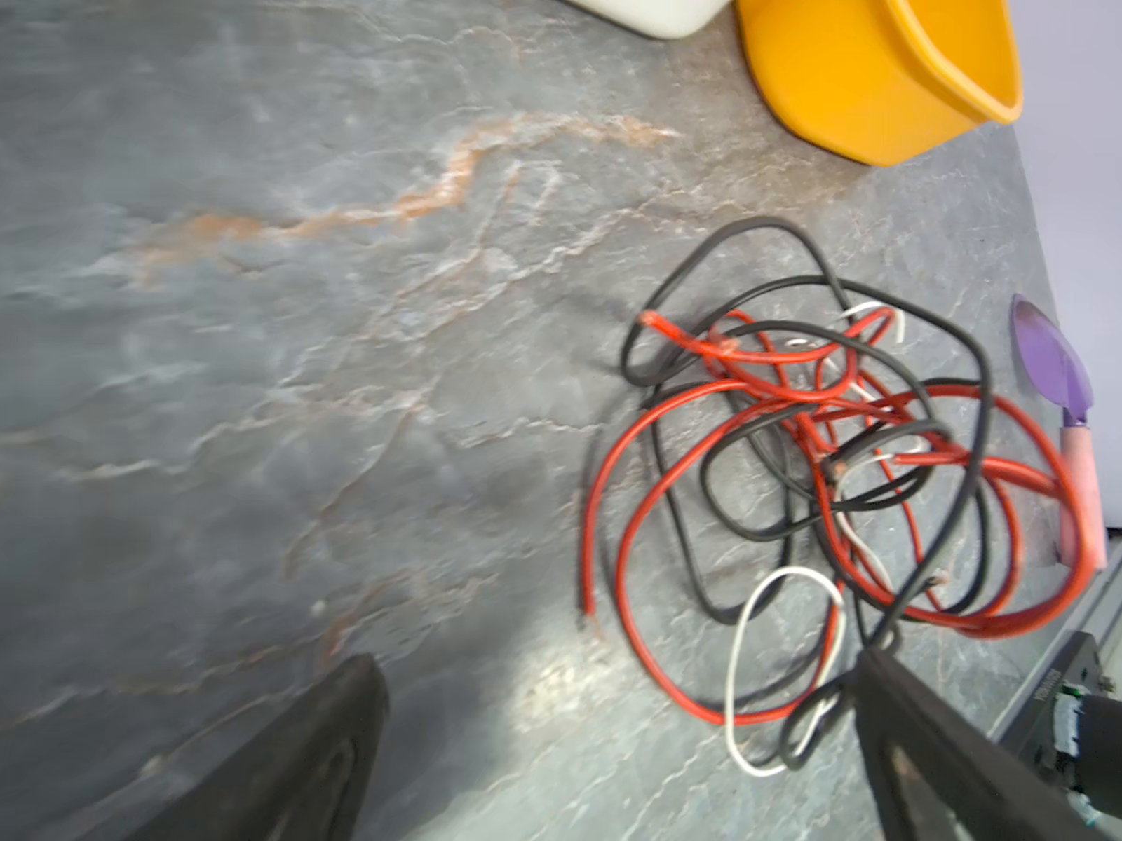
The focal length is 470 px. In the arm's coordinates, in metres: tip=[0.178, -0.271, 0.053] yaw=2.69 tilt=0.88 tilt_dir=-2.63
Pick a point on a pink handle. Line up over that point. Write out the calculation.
Pink handle: pixel (1078, 445)
Where the gripper would land: (516, 647)
Gap right in the image ≈ 0.440 m
Gap up in the image ≈ 0.083 m
Image right, in the arm's axes = (cos(yaw), sin(yaw)) = (cos(2.69), sin(2.69)) = (-0.900, 0.436)
Image up, in the arm's axes = (-sin(yaw), cos(yaw)) = (-0.436, -0.900)
Move = gap right × image right + gap up × image up = 0.440 × (-0.900, 0.436) + 0.083 × (-0.436, -0.900) = (-0.432, 0.117) m
New position = tip + move = (0.178, -0.271) + (-0.432, 0.117) = (-0.254, -0.154) m
Distance to move = √((-0.432)² + 0.117²) = 0.448 m
Lined up already (within 0.02 m)? 0.448 ≥ 0.02, so no
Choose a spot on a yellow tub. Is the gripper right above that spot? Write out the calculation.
Yellow tub: pixel (881, 77)
Where the gripper would land: (516, 647)
Gap right in the image ≈ 0.129 m
Gap up in the image ≈ 0.198 m
Image right, in the arm's axes = (cos(yaw), sin(yaw)) = (cos(2.69), sin(2.69)) = (-0.900, 0.436)
Image up, in the arm's axes = (-sin(yaw), cos(yaw)) = (-0.436, -0.900)
Move = gap right × image right + gap up × image up = 0.129 × (-0.900, 0.436) + 0.198 × (-0.436, -0.900) = (-0.202, -0.122) m
New position = tip + move = (0.178, -0.271) + (-0.202, -0.122) = (-0.024, -0.393) m
Distance to move = √((-0.202)² + (-0.122)²) = 0.236 m
Lined up (within 0.02 m)? 0.236 ≥ 0.02, so no
